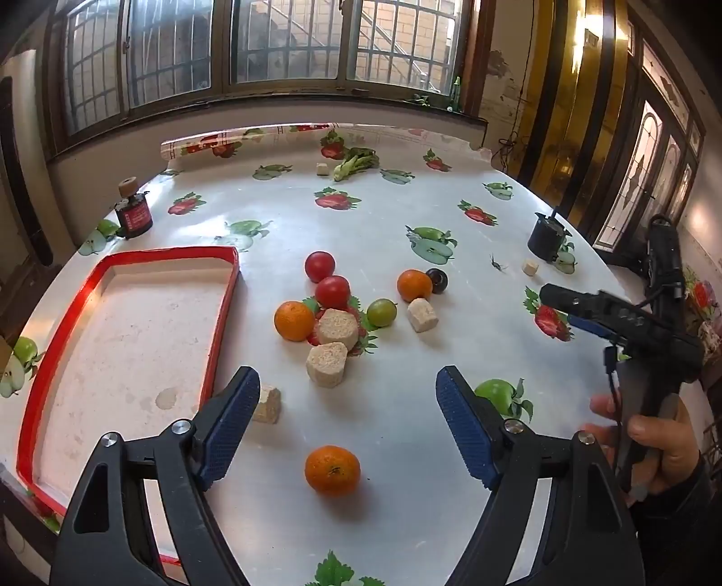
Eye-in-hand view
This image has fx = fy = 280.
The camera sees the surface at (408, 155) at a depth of 64 centimetres.
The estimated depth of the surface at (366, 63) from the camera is 111 centimetres.
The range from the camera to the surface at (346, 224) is 39 centimetres.
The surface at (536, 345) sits 25 centimetres from the camera.
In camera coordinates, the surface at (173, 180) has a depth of 50 centimetres.
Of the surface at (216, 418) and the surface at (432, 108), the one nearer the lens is the surface at (216, 418).
